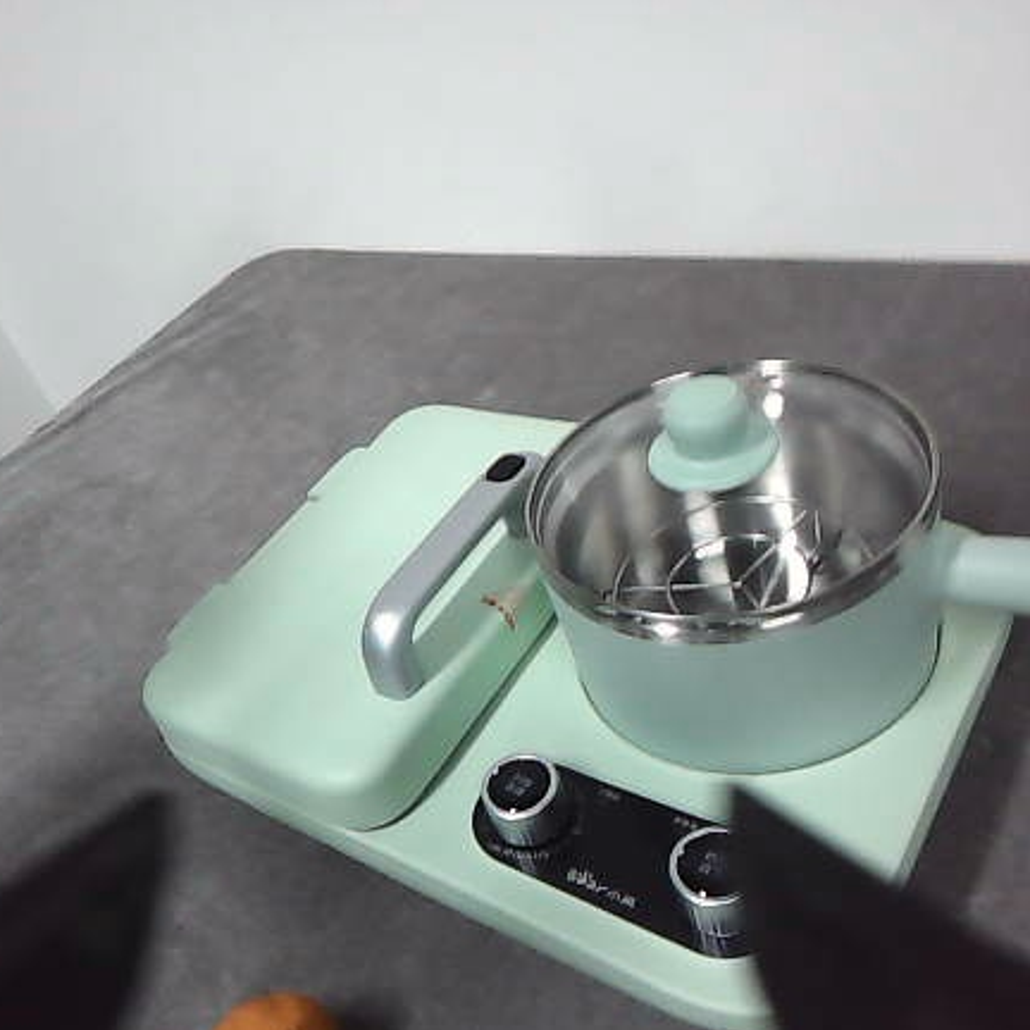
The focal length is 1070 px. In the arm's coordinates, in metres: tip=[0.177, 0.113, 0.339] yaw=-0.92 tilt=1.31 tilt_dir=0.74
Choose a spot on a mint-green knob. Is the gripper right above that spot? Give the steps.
Mint-green knob: pixel (716, 442)
Where the gripper would land: below the picture
Gap right in the picture ≈ 0.062 m
Gap up in the picture ≈ 0.267 m
Picture right, in the arm's axes = (cos(yaw), sin(yaw)) = (cos(-0.92), sin(-0.92)) = (0.606, -0.796)
Picture up, in the arm's axes = (-sin(yaw), cos(yaw)) = (0.796, 0.606)
Move = gap right · picture right + gap up · picture up = 0.062 · (0.606, -0.796) + 0.267 · (0.796, 0.606) = (0.250, 0.112) m
New position = tip + move = (0.177, 0.113) + (0.250, 0.112) = (0.427, 0.225) m
Distance to move = √(0.250² + 0.112²) = 0.274 m
Lined up (within 0.02 m)? 0.274 ≥ 0.02, so no
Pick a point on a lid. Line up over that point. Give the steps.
Lid: pixel (747, 497)
Where the gripper would land: below the picture
Gap right in the picture ≈ 0.069 m
Gap up in the picture ≈ 0.273 m
Picture right, in the arm's axes = (cos(yaw), sin(yaw)) = (cos(-0.92), sin(-0.92)) = (0.606, -0.796)
Picture up, in the arm's axes = (-sin(yaw), cos(yaw)) = (0.796, 0.606)
Move = gap right · picture right + gap up · picture up = 0.069 · (0.606, -0.796) + 0.273 · (0.796, 0.606) = (0.259, 0.111) m
New position = tip + move = (0.177, 0.113) + (0.259, 0.111) = (0.436, 0.224) m
Distance to move = √(0.259² + 0.111²) = 0.282 m
Lined up to begin with (within 0.02 m)? 0.282 ≥ 0.02, so no
